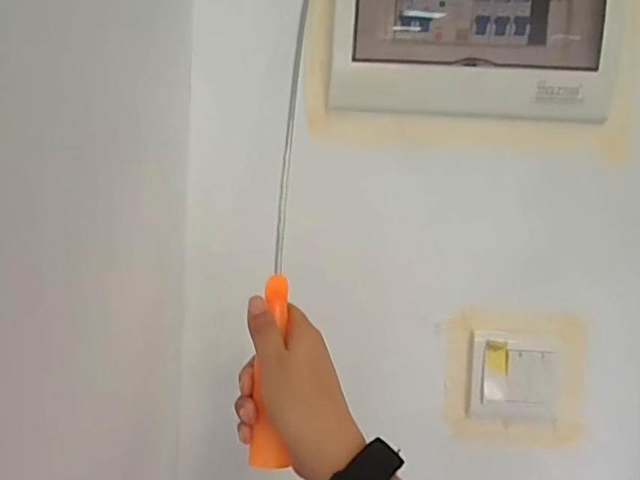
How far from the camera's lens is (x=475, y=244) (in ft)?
1.880

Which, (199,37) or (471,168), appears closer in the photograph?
(199,37)

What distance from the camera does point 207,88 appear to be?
511 millimetres

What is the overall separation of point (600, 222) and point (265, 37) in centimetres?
39.3

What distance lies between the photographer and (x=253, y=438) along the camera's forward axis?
1.194 ft

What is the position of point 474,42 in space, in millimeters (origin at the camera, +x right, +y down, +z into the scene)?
(149, -194, 510)

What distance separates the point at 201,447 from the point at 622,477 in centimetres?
43.7

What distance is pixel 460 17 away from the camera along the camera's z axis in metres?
0.507

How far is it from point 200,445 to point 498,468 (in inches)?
12.26

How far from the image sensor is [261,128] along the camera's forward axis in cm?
53.9

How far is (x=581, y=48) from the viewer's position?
1.666 feet

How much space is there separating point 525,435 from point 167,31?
54.2 centimetres

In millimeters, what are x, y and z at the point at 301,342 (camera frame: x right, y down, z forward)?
(-14, 71, 367)

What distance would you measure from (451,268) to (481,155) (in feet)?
0.415

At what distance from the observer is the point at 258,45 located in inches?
20.41

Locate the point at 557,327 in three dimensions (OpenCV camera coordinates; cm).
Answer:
(23.7, 8.6, 55.5)

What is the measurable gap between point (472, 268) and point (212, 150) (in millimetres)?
306

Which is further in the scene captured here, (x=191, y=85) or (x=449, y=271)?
(x=449, y=271)

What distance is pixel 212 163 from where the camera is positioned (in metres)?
0.526

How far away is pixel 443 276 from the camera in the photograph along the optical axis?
593mm
